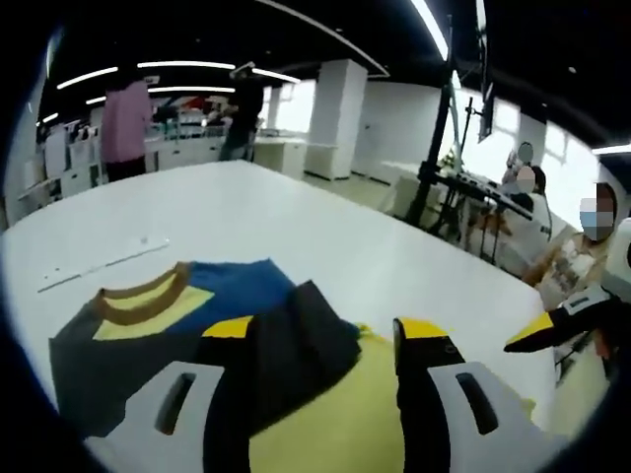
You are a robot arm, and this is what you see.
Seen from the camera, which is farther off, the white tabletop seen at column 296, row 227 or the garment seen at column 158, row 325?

The white tabletop.

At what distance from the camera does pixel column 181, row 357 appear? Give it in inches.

Approx. 4.6 inches.

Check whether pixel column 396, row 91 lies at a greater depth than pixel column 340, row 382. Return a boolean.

True

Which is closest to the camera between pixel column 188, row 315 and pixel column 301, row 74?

Pixel column 188, row 315.

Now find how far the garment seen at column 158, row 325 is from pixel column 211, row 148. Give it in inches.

Approx. 89.7 inches.

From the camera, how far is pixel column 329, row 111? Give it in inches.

Approx. 147.8 inches.

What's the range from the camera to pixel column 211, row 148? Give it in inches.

Approx. 74.6 inches.

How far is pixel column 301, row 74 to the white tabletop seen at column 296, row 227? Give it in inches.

Approx. 222.5 inches.

